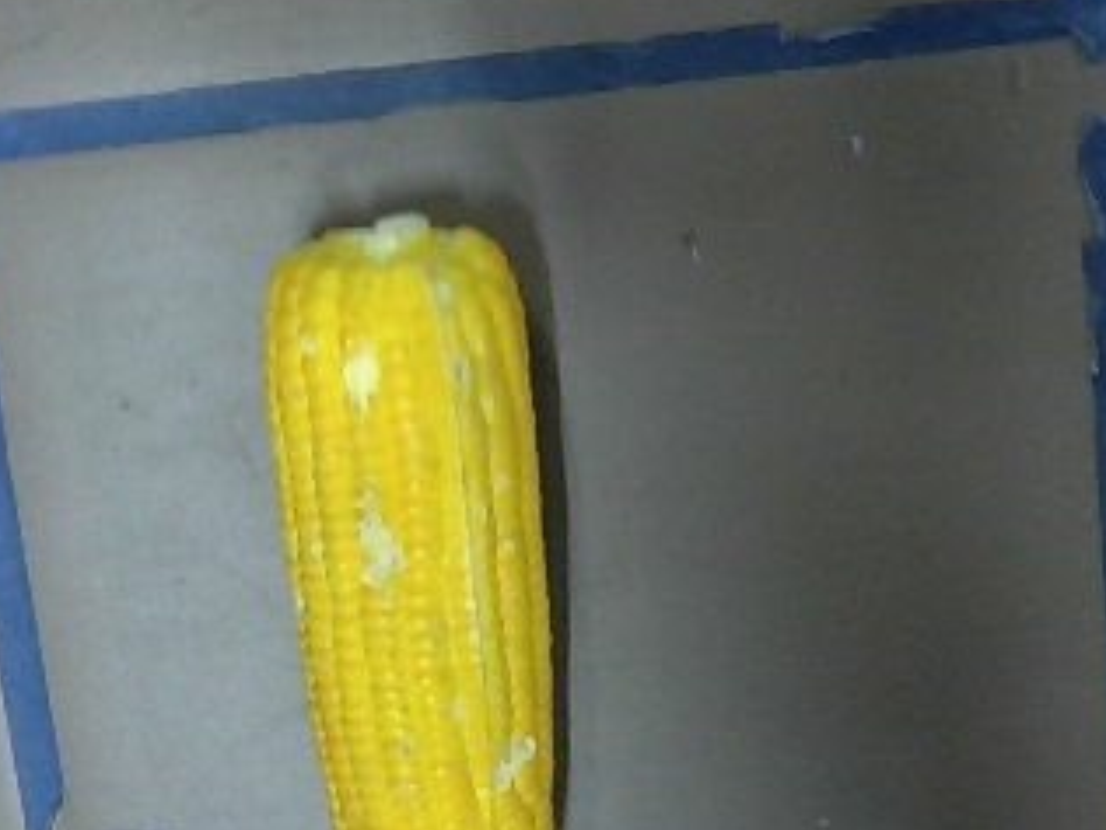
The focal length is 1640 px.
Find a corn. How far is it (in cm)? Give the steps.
Pixel: (393, 320)
Endpoints: (305, 673), (549, 649)
Span in pixels = √((549 - 305)² + (673 - 649)²) = 245 px
Real span ≈ 4.6 cm
Depth = focal length · real span / span in pixels = 1640 · 4.6 / 245 = 30.8 cm
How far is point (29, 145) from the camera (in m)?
0.328
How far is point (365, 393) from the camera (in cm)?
28.5
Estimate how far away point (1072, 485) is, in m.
0.340
